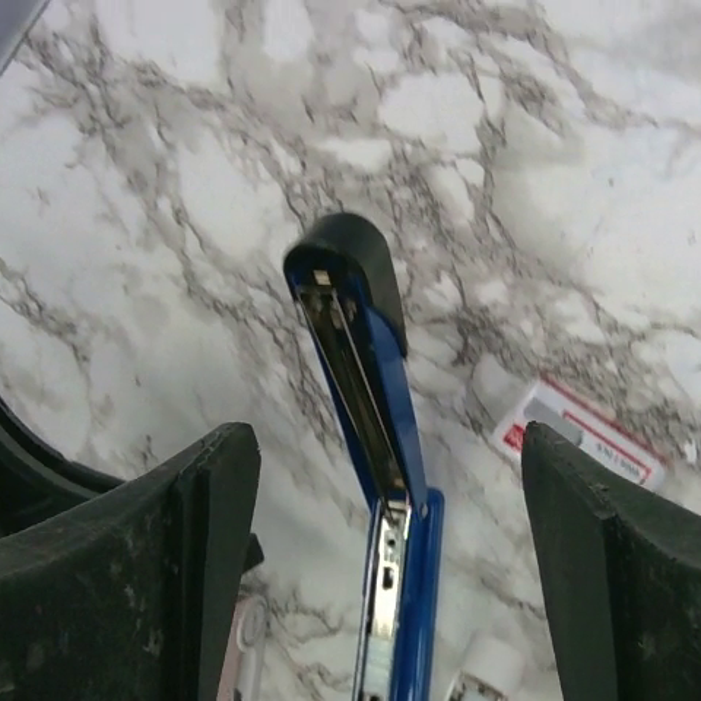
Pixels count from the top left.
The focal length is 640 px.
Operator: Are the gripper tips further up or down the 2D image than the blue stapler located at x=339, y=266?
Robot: Down.
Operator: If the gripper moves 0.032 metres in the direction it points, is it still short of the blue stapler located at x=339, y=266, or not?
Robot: Yes.
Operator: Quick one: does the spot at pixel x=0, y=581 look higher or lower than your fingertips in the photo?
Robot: Lower.
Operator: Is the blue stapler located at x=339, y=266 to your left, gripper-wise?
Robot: Yes.
